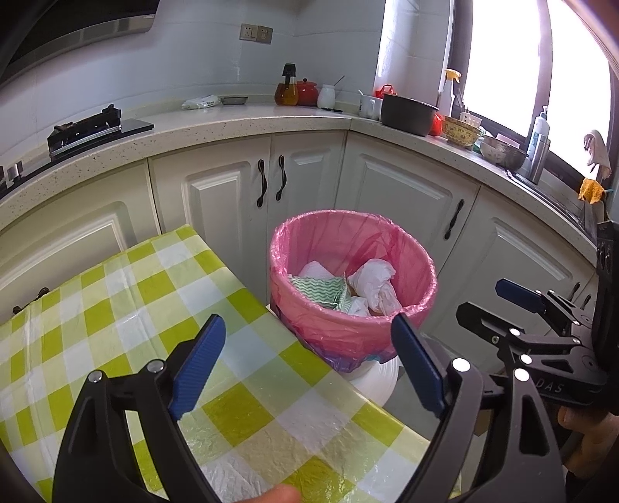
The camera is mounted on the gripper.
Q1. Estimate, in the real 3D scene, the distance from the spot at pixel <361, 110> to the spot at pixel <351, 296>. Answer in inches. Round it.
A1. Around 28 inches

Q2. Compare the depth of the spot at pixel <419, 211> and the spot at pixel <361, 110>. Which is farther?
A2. The spot at pixel <361, 110>

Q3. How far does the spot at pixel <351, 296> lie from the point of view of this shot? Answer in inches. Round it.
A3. Around 15 inches

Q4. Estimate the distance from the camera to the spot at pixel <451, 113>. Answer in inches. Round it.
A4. Around 34 inches

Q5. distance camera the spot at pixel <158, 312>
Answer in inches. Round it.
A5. Around 11 inches

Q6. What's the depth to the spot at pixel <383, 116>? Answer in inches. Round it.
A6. Around 24 inches

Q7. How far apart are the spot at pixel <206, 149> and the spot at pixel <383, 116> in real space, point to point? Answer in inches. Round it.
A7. Around 21 inches

